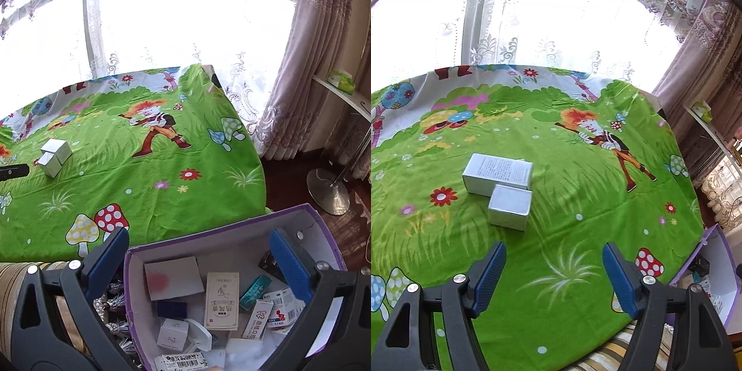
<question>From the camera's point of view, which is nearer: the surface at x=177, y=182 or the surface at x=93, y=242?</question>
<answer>The surface at x=93, y=242.</answer>
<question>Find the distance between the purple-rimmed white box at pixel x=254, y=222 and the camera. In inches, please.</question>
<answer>9.5 inches.</answer>
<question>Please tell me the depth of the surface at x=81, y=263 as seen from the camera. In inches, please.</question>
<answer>2.7 inches.</answer>
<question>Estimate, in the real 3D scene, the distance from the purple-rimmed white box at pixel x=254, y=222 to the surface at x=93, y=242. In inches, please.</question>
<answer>9.5 inches.</answer>
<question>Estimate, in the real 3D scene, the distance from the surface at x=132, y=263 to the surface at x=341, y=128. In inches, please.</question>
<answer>63.1 inches.</answer>
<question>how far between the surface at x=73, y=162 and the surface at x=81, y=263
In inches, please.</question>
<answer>13.2 inches.</answer>
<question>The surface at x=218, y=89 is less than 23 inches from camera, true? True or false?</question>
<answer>True.</answer>
